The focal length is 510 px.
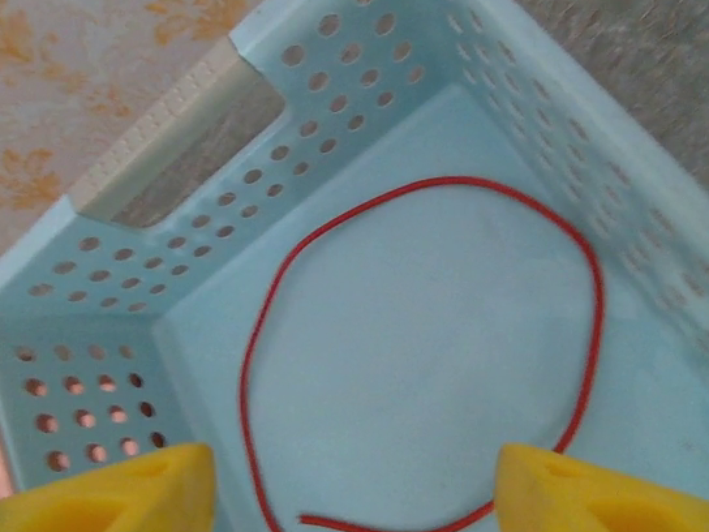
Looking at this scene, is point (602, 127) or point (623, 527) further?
point (602, 127)

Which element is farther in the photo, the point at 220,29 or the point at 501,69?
the point at 220,29

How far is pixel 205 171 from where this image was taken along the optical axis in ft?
0.864

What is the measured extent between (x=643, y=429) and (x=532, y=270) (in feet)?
0.211

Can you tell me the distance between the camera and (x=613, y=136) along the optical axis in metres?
0.112

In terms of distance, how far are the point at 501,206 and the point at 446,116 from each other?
0.045 meters

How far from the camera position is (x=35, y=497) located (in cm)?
6.9

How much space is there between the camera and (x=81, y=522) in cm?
7.1

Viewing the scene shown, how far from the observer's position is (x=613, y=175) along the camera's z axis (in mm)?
124

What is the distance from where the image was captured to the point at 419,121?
21.6cm

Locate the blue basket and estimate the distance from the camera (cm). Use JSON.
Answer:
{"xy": [362, 46], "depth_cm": 17.4}

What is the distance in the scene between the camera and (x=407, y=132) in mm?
217

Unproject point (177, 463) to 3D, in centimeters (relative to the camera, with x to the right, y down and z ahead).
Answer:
(-2.8, 3.1, 8.0)

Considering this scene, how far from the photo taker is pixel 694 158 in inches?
6.95

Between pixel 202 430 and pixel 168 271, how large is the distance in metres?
0.076

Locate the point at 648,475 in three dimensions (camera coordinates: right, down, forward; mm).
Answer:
(96, 68, 163)

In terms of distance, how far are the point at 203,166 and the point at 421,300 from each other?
138 millimetres

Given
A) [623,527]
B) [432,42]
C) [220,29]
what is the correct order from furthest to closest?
[220,29], [432,42], [623,527]
